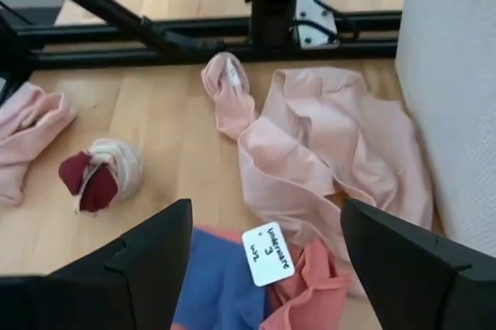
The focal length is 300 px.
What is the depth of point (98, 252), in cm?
6.5
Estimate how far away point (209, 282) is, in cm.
25.6
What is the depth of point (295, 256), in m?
0.259
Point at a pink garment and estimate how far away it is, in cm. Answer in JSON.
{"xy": [24, 126], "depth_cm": 35.9}
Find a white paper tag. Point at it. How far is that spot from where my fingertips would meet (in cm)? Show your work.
Where the fingertips would meet: pixel (267, 215), depth: about 10.9 cm
White paper tag: pixel (263, 241), depth: about 26.3 cm
Ahead = object depth - fingertip depth = 26.3 - 10.9 = 15.4 cm
Right of the fingertips: about 1.2 cm
Down from the fingertips: about 4.9 cm
Distance = sqrt(ahead^2 + right^2 + down^2) = sqrt(15.4^2 + 1.2^2 + 4.9^2) = 16.2 cm
